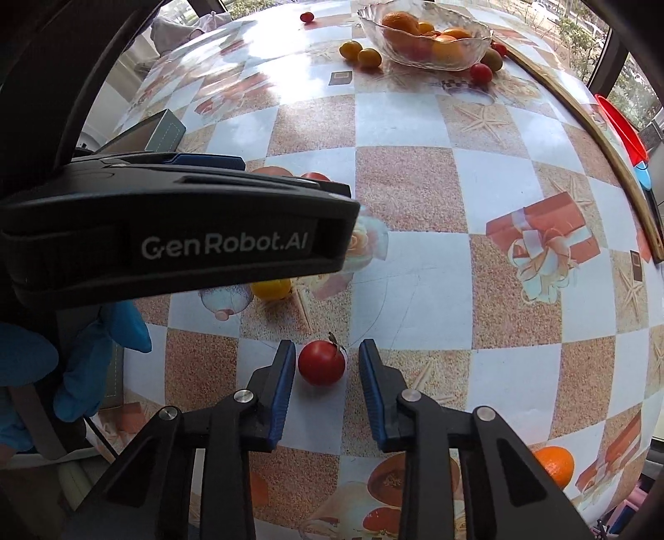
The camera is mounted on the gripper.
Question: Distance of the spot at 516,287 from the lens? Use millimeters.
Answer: Approximately 116 mm.

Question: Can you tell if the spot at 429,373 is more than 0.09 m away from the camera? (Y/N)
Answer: Y

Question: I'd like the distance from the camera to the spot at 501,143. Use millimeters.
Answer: 132 mm or so.

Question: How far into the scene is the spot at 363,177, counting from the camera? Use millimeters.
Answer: 149 mm, roughly.

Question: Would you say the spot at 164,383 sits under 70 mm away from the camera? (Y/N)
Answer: N

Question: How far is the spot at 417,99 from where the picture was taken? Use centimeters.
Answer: It's roughly 15.4 cm from the lens.

